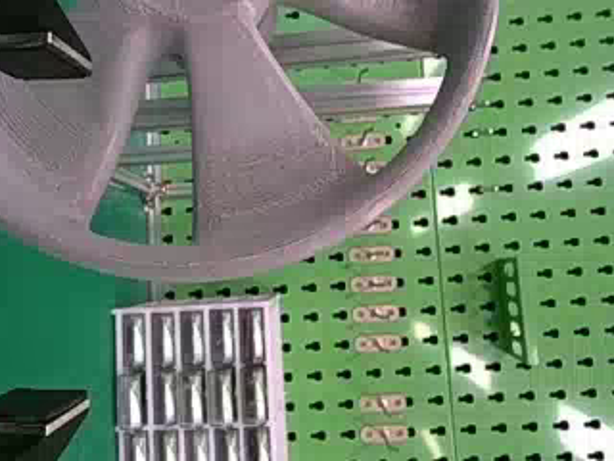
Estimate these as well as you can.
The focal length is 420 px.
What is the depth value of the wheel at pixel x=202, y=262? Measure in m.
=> 0.170 m.
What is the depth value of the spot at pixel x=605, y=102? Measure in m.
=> 0.728 m.
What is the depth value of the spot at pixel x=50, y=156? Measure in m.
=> 0.192 m.
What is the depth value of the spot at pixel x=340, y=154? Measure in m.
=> 0.204 m.
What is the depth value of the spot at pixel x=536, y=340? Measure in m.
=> 0.635 m.
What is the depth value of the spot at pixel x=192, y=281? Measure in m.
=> 0.172 m.
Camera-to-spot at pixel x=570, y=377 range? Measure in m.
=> 0.687 m.
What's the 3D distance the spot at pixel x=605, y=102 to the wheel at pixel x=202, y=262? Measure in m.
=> 0.823 m.
